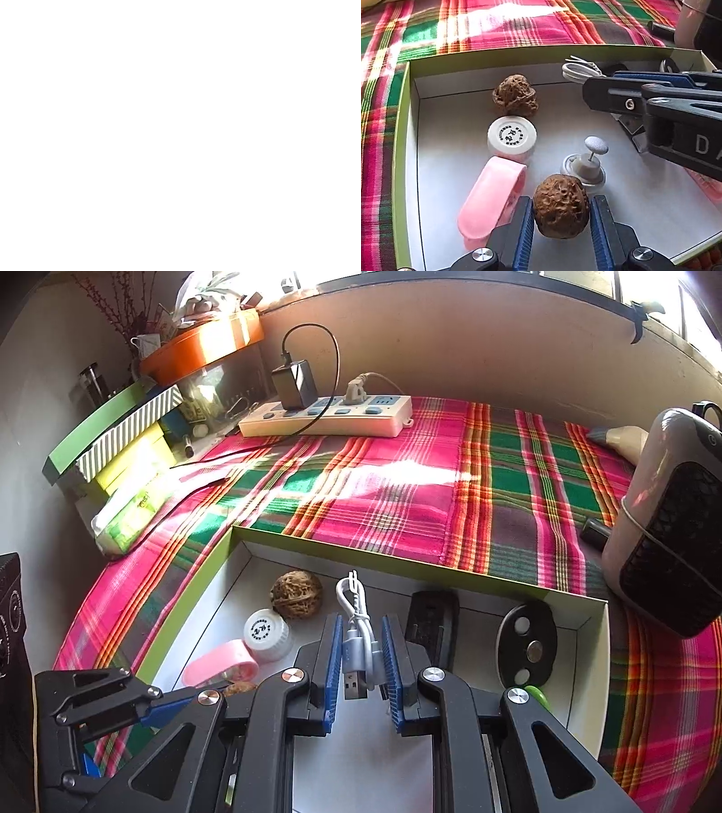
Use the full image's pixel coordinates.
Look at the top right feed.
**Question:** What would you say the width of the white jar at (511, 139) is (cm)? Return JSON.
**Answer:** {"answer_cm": 2.7}

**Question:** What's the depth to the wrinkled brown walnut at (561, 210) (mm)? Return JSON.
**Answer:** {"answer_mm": 108}

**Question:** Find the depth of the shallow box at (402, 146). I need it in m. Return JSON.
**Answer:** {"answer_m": 0.114}

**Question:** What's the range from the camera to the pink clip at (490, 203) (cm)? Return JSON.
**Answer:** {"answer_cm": 10.9}

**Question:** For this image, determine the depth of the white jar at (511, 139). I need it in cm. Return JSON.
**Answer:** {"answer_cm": 13.8}

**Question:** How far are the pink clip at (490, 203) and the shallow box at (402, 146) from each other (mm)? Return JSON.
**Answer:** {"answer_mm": 54}

